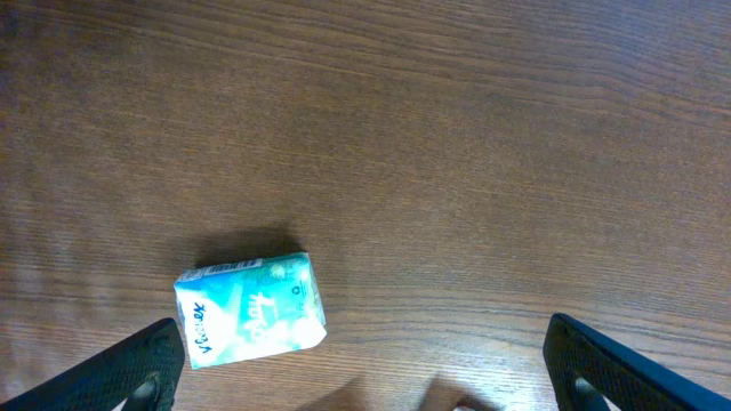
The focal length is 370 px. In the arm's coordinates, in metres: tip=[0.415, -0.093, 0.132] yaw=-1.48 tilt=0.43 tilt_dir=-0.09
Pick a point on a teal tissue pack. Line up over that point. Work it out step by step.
Teal tissue pack: at (252, 308)
Spot straight below the gripper: (346, 252)
Offset right in the image ≈ -0.052 m
Offset up in the image ≈ -0.026 m
Image right, in the arm's axes = (cos(yaw), sin(yaw)) = (cos(-1.48), sin(-1.48)) = (0.091, -0.996)
Image up, in the arm's axes = (-sin(yaw), cos(yaw)) = (0.996, 0.091)
Move = offset right × image right + offset up × image up = -0.052 × (0.091, -0.996) + (-0.026) × (0.996, 0.091) = (-0.031, 0.049) m
New position = tip + move = (0.415, -0.093) + (-0.031, 0.049) = (0.384, -0.044) m
Length of the move = √((-0.031)² + 0.049²) = 0.058 m
Already lined up (within 0.02 m)? 0.058 ≥ 0.02, so no
